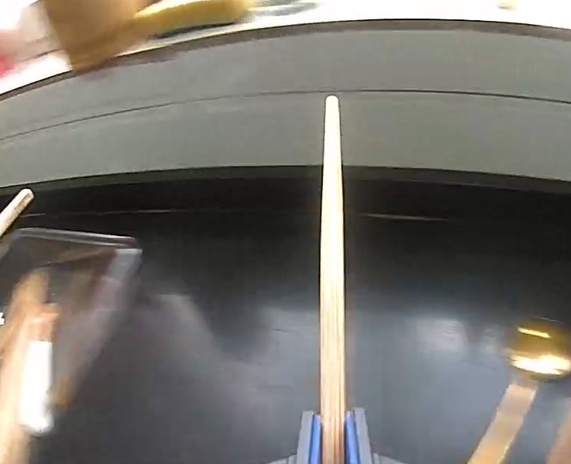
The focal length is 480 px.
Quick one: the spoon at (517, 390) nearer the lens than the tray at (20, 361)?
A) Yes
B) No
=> A)
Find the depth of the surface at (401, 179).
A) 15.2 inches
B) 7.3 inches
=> A)
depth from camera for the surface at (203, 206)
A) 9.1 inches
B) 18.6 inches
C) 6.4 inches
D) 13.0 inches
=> B)
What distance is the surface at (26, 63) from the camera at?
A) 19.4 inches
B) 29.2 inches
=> A)
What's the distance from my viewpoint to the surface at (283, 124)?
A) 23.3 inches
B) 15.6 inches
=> B)
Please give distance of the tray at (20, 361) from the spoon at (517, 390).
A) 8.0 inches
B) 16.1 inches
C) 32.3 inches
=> B)
